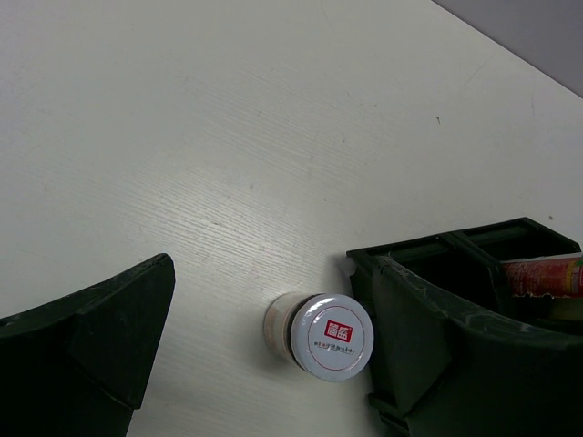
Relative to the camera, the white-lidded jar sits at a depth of 25.0 centimetres.
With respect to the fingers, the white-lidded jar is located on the right.
